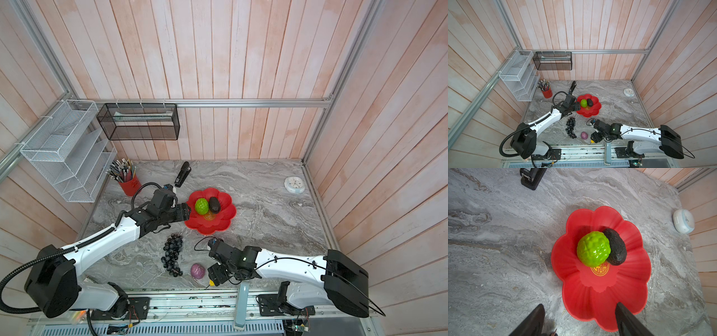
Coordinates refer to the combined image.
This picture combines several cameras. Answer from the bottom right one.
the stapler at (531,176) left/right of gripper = left
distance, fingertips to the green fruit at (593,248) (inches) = 4.2
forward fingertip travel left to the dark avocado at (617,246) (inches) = 5.5
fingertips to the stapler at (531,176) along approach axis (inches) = 7.4
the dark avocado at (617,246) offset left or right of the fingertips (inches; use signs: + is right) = +3.5
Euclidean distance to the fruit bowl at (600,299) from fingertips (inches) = 6.0
